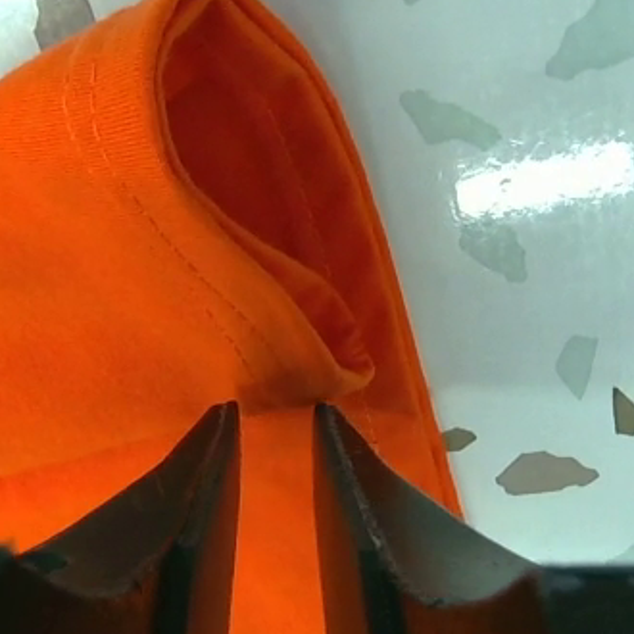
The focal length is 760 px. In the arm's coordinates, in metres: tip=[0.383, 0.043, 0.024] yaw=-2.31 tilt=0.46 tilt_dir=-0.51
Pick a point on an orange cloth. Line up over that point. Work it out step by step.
Orange cloth: at (135, 239)
Going straight down, the gripper lands at: (276, 409)
Error right in the image ≈ -0.022 m
Error up in the image ≈ 0.040 m
Image right, in the arm's axes = (cos(yaw), sin(yaw)) = (cos(-2.31), sin(-2.31)) = (-0.674, -0.739)
Image up, in the arm's axes = (-sin(yaw), cos(yaw)) = (0.739, -0.674)
Move = error right × image right + error up × image up = -0.022 × (-0.674, -0.739) + 0.040 × (0.739, -0.674) = (0.044, -0.011) m
New position = tip + move = (0.383, 0.043) + (0.044, -0.011) = (0.427, 0.032) m
Distance to move = √(0.044² + (-0.011)²) = 0.045 m
Already lined up (within 0.02 m)? 0.045 ≥ 0.02, so no
